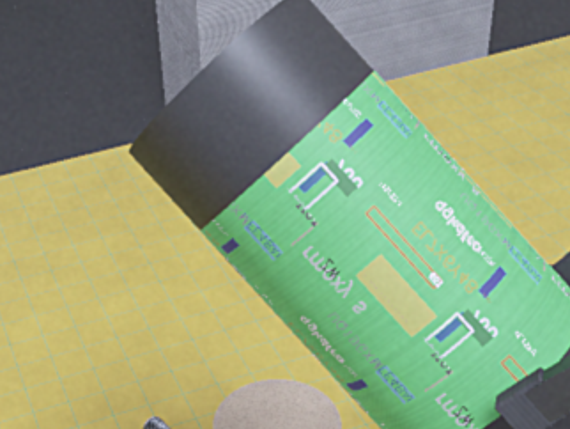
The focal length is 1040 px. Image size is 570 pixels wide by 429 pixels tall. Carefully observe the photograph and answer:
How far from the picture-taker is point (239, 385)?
75.9cm

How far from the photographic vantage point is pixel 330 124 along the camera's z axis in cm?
35.8

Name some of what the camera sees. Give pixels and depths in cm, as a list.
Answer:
- coaster (277, 428): 71.9 cm
- bottle (450, 334): 36.0 cm

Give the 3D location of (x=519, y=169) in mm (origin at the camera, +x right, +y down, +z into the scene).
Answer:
(214, -41, 989)

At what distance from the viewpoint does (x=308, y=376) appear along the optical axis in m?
0.766

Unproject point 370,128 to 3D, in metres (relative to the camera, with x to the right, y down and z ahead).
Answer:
(0.029, -0.029, 0.363)

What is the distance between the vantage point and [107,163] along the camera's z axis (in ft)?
3.320

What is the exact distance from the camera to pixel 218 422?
72.3 cm

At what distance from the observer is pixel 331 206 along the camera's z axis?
14.02 inches

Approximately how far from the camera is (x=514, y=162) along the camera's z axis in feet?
3.279

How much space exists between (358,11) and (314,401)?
1.394 meters

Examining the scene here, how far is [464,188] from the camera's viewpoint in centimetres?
37.7
